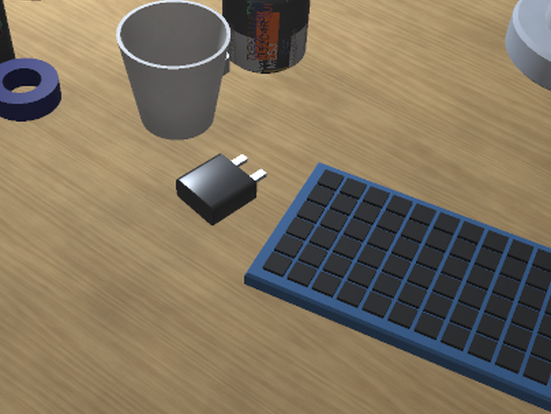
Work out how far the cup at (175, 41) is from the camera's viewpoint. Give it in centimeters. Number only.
72.6

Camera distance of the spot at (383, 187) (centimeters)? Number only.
67.3

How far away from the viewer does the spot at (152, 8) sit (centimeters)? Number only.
70.3

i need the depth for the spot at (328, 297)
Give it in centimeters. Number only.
59.7

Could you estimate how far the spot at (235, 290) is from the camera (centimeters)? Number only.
61.5

